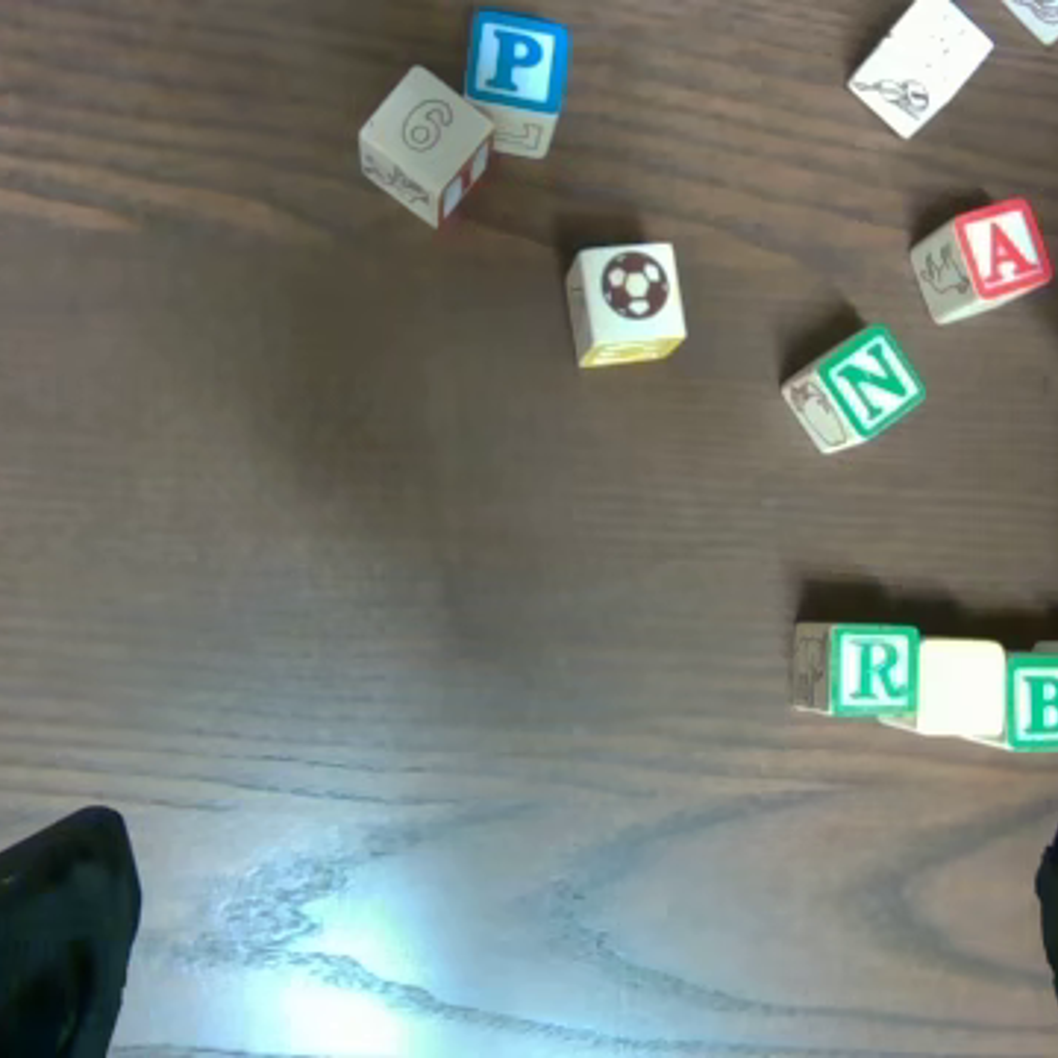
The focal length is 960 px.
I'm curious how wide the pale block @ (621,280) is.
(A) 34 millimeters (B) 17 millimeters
A
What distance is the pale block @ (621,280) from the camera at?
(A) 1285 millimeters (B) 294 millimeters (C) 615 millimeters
B
